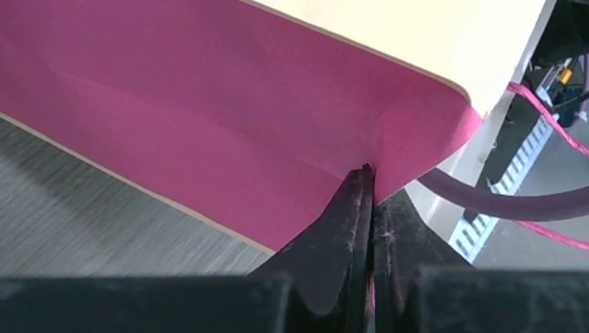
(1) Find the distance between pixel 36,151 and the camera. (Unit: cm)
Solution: Roughly 31.8cm
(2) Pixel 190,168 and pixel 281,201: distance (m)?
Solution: Roughly 0.036m
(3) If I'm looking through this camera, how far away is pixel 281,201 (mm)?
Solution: Roughly 174mm
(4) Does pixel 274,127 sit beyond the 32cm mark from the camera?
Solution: No
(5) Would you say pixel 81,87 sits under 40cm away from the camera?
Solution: Yes
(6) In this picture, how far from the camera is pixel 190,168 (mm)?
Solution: Roughly 192mm
